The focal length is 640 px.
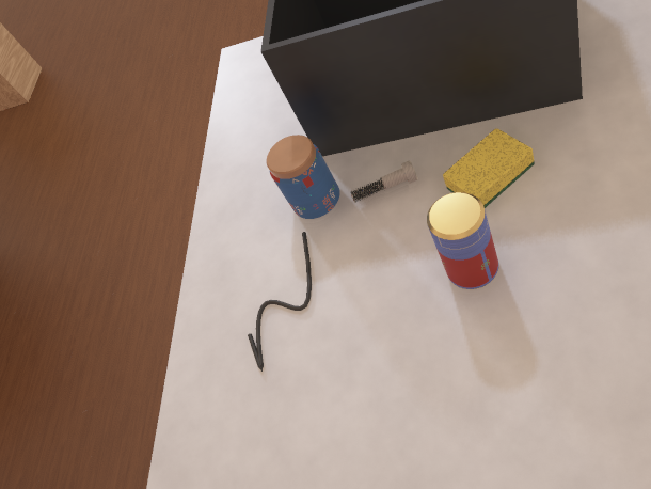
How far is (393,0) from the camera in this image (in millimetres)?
1116

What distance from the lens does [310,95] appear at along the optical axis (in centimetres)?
92.1

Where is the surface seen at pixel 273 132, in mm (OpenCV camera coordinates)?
(-89, -192, 1101)

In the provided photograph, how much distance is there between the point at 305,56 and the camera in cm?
86.3

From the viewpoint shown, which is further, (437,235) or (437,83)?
(437,83)

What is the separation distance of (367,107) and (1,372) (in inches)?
62.96

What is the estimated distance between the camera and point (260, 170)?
106.0 centimetres

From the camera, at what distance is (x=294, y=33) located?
0.979 metres

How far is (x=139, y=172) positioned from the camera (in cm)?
228.4

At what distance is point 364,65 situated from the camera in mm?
873

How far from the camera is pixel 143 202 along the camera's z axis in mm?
2184

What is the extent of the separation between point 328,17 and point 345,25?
13.63 inches

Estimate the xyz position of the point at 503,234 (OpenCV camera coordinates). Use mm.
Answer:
(230, -13, 831)

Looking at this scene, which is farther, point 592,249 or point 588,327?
point 592,249

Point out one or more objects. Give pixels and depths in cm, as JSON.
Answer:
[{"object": "sponge", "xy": [490, 167], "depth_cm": 85.7}, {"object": "can", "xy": [463, 239], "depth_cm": 71.1}, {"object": "bolt", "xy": [386, 182], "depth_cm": 92.0}]

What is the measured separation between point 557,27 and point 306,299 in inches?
18.83

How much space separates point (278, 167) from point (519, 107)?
359 millimetres

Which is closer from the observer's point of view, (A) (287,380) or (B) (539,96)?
(A) (287,380)
